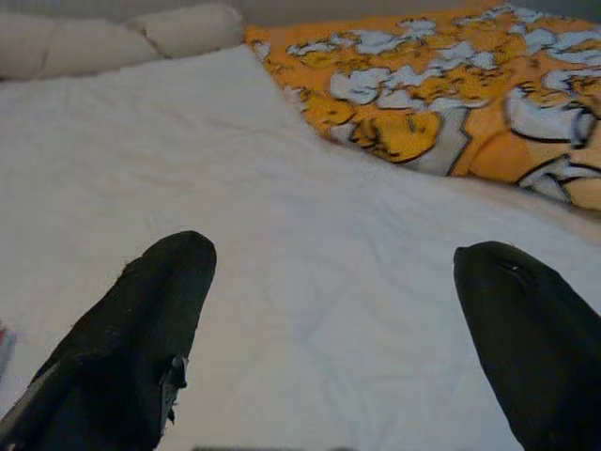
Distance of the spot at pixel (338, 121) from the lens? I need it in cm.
Approximately 63.1 centimetres.
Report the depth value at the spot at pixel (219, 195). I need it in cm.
Approximately 53.8 centimetres.
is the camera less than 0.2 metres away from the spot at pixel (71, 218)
Nope.
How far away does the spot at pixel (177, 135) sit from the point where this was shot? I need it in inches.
Approximately 27.2 inches.
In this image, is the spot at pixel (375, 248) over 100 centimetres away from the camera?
Nope.
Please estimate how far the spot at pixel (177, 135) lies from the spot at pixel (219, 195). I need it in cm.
Approximately 22.2 centimetres.
